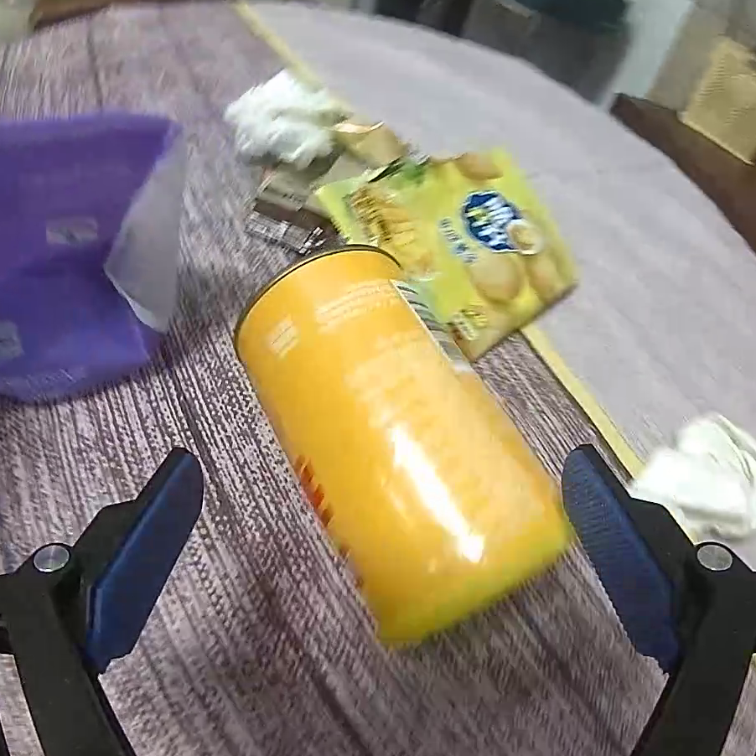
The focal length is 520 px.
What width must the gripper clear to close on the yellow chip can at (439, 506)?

5.9 centimetres.

